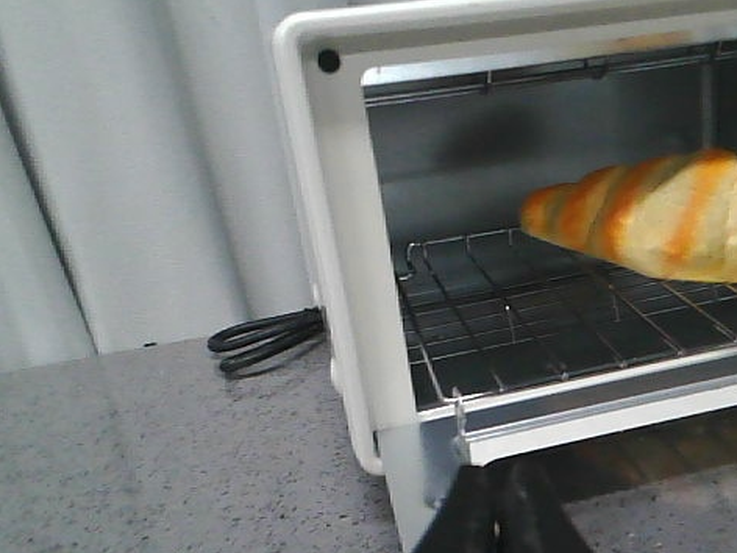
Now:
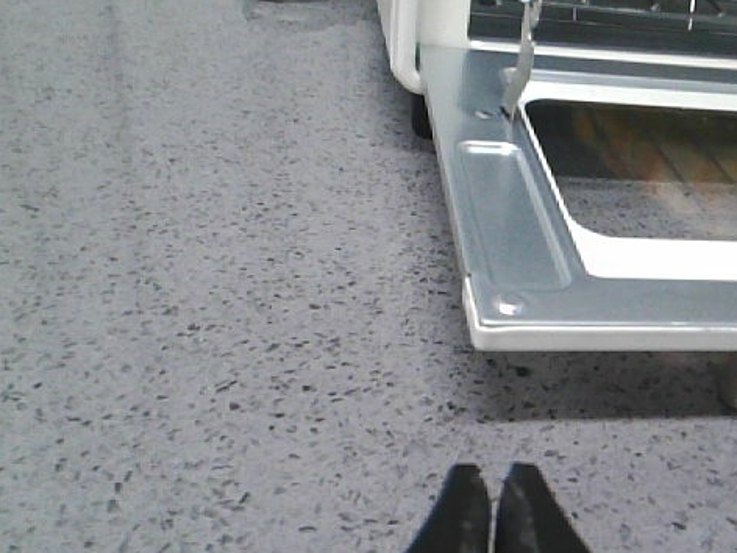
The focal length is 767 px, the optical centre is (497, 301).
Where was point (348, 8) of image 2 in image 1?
[319, 362]
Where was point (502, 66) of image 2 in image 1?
[451, 435]
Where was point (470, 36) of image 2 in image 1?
[419, 410]
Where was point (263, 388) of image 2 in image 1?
out of view
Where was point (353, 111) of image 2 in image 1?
[333, 488]
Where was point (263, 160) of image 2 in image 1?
out of view
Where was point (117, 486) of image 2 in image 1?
out of view
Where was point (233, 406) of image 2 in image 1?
out of view
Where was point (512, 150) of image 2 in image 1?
hidden
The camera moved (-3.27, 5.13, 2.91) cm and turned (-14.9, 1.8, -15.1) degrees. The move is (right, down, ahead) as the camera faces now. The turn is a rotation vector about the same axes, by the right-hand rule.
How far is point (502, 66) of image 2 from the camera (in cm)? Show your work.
In image 1: (451, 435)
Lens distortion: small
With the camera's turn undone = (451, 435) rotated by (14.9, -1.8, 15.1) degrees = (420, 217)
Shift in y = 217 - 66 = 151 px
Pixels from centre = 217 - 301 = -84 px
Depth = (focal length * move down - pixels from centre * move ahead) / shift = (767 * 5.13 - (-84) * 2.91) / 151 = (3934.71 - (-244.44)) / 151 = 4179.15 / 151 = 27.7 cm
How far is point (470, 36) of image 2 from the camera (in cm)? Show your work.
In image 1: (419, 410)
Lens distortion: small
With the camera's turn undone = (419, 410) rotated by (14.9, -1.8, 15.1) degrees = (395, 184)
Shift in y = 184 - 36 = 148 px
Pixels from centre = 184 - 301 = -117 px
Depth = (focal length * move down - pixels from centre * move ahead) / shift = (767 * 5.13 - (-117) * 2.91) / 148 = (3934.71 - (-340.47)) / 148 = 4275.18 / 148 = 28.9 cm
